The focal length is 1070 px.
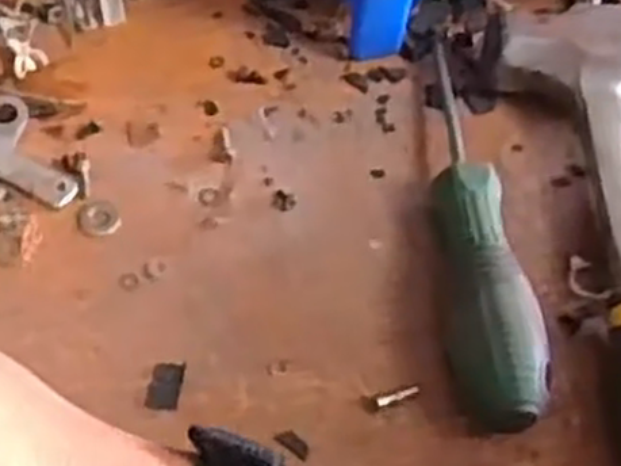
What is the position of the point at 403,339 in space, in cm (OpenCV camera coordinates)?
(3.6, 4.1, 41.9)

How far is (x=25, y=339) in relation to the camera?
40.2 cm

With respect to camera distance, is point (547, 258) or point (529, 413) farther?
point (547, 258)

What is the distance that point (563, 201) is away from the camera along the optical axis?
1.547 ft

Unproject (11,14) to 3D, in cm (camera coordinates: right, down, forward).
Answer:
(-14.0, -10.2, 48.7)

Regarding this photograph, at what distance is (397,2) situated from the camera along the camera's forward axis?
18.61 inches

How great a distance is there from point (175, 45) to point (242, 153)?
72 millimetres

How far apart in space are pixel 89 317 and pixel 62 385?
31 mm

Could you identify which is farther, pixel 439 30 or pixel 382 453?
pixel 439 30

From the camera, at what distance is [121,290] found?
420 millimetres

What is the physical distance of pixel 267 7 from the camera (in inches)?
20.37

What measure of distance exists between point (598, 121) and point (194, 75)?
0.18 m

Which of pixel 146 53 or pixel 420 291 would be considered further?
pixel 146 53

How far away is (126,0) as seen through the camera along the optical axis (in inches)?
19.87

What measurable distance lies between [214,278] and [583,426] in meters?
0.15

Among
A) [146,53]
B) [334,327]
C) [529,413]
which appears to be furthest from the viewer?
[146,53]

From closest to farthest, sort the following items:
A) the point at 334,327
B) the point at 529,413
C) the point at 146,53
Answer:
the point at 529,413 < the point at 334,327 < the point at 146,53

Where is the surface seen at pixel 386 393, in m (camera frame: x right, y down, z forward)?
(0.028, 0.060, 0.406)

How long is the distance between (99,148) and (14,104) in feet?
0.14

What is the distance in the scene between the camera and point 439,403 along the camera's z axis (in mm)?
405

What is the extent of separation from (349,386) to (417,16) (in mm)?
198

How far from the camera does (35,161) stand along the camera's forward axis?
0.44m

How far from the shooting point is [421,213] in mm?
453
